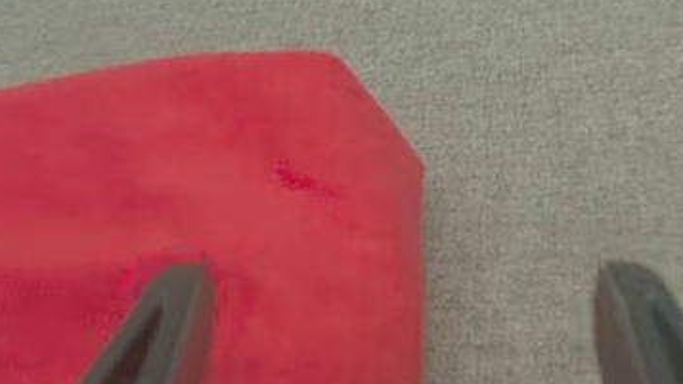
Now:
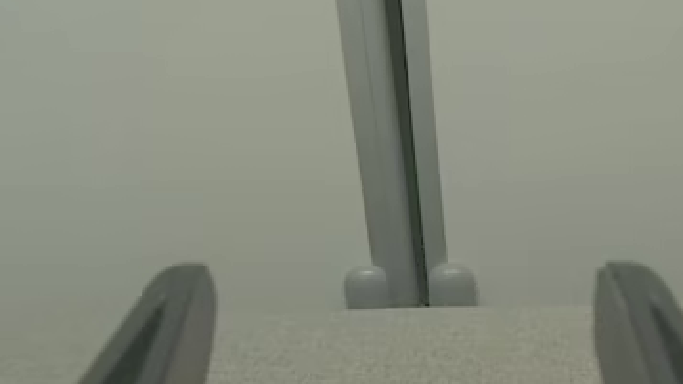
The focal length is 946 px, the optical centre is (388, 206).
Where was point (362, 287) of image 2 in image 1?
out of view
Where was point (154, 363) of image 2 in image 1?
on the gripper
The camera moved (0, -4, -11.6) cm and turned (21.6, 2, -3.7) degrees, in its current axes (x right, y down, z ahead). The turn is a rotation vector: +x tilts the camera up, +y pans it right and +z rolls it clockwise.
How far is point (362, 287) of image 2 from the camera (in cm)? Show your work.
Same point in image 1: out of view, so can't triangulate
Depth ≈ 77.5 cm
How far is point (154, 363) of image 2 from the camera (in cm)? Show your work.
Same point in image 1: it moves with the camera, so can't triangulate
Depth ≈ 8.7 cm
